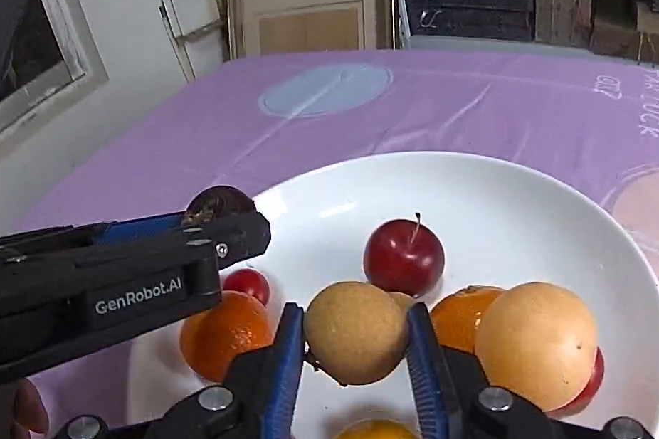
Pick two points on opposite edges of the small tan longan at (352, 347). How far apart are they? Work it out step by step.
True size ≈ 3.0 cm
Opposite edges: (347, 384), (363, 282)
Apparent size = sqrt((363 - 347)^2 + (384 - 282)^2) = 103 px
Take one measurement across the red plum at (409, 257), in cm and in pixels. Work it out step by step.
True size ≈ 4.0 cm
Opposite edges: (364, 269), (443, 249)
Apparent size = sqrt((443 - 364)^2 + (269 - 249)^2) = 81 px
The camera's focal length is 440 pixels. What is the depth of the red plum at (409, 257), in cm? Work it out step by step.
Depth = focal length * true size / apparent size = 440 * 4.0 / 81 = 21.7 cm
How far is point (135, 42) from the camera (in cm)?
124.5
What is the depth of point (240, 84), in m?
0.593
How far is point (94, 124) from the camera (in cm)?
119.2
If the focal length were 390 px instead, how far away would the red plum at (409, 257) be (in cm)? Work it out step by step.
Depth = focal length * true size / apparent size = 390 * 4.0 / 81 = 19.3 cm
